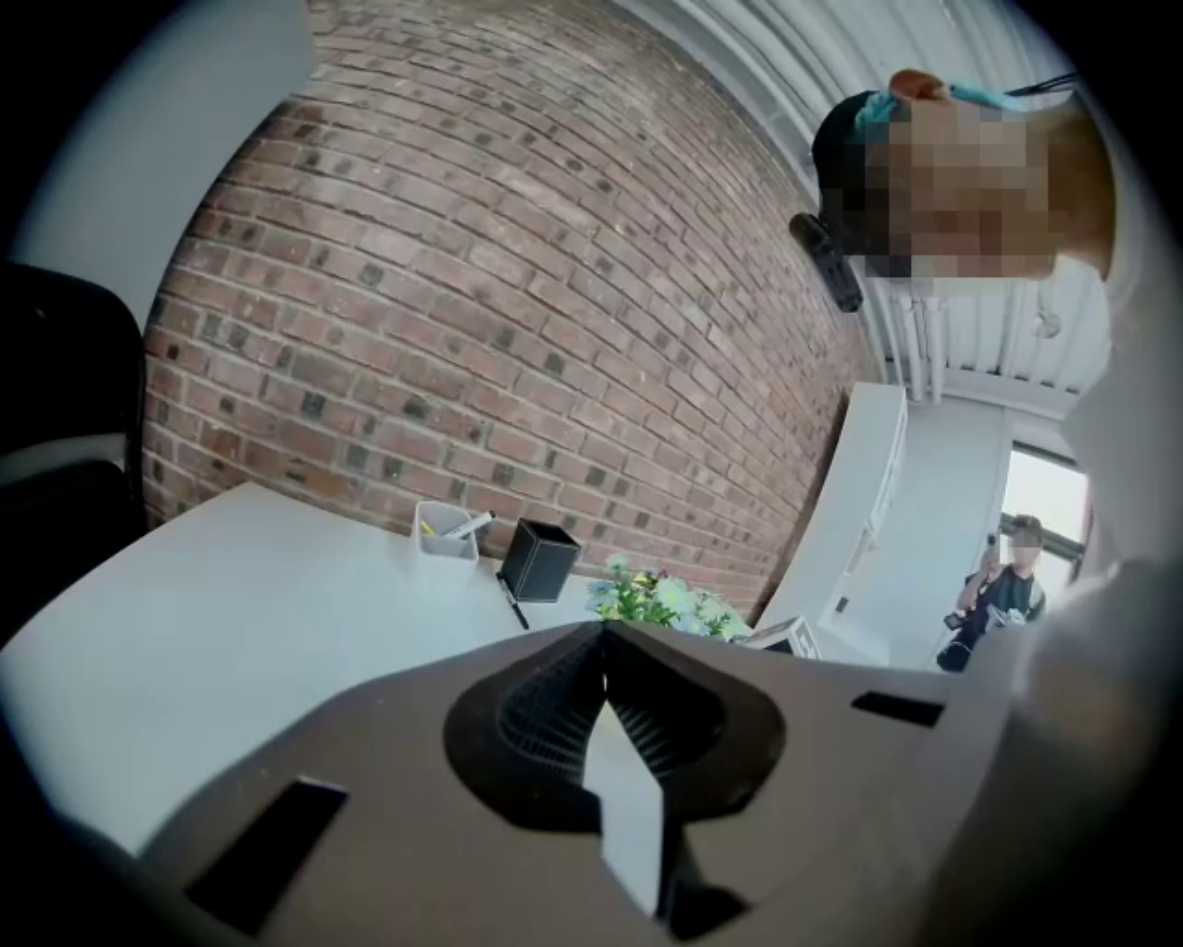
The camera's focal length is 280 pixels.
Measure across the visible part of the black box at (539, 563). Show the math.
Real size: about 10.6 cm
Endpoints: (509, 552), (567, 574)
Size in the image = sqrt((567 - 509)^2 + (574 - 552)^2) = 62 px
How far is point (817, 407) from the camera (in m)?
1.00
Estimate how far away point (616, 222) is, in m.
0.47
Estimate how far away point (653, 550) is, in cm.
75.1
